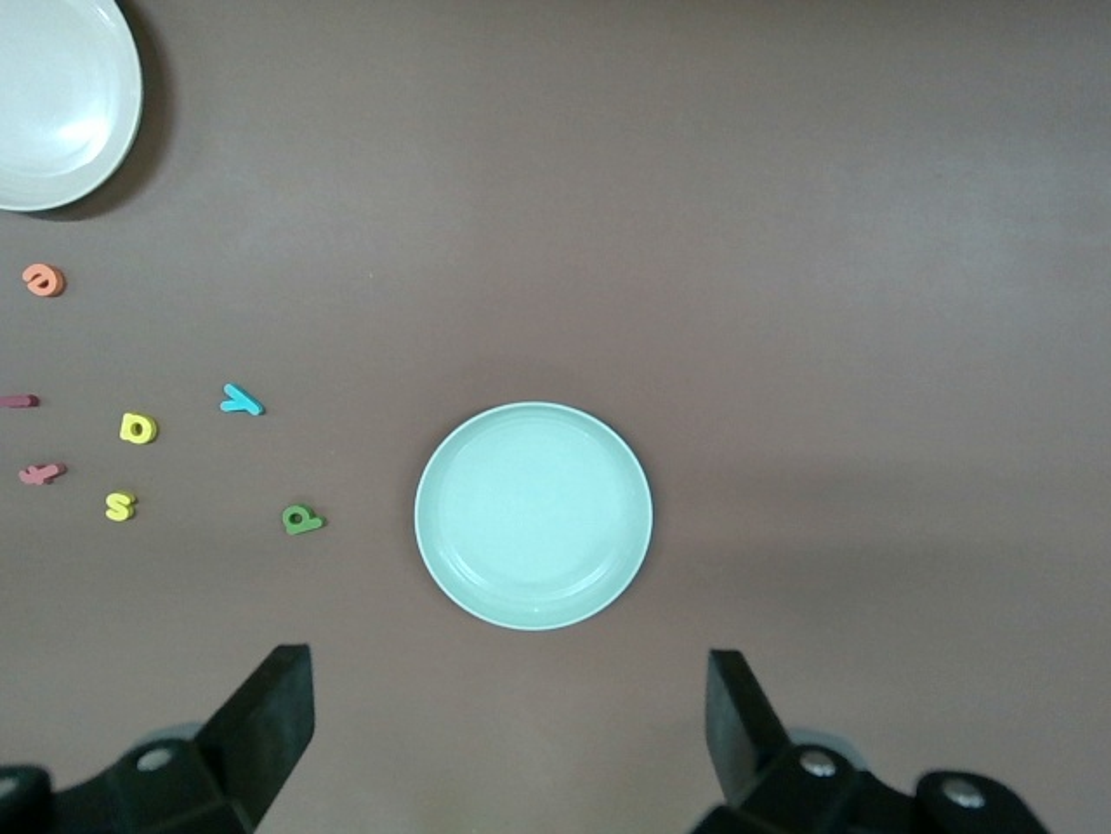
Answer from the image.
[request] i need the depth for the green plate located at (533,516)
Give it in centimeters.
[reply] about 58.3 cm
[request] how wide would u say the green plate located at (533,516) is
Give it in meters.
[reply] about 0.200 m
